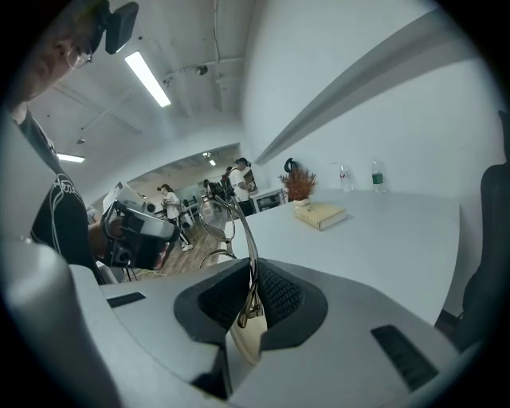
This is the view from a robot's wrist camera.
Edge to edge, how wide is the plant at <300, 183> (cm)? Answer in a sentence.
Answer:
Edge to edge, the plant at <300, 183> spans 16.6 cm.
